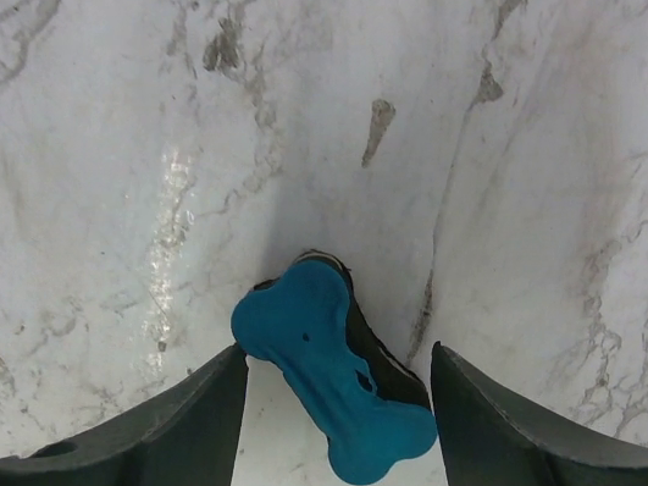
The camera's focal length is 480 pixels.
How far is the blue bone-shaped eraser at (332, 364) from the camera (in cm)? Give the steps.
Actual size ≈ 6.5 cm
Opposite edges: (274, 279), (398, 460)
Apparent size = √((398 − 274)² + (460 − 279)²) = 219 px
Distance = focal length × actual size / apparent size = 480 × 6.5 / 219 = 14.2 cm
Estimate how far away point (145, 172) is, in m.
0.147
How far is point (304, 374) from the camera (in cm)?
13.3
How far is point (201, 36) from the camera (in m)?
0.139
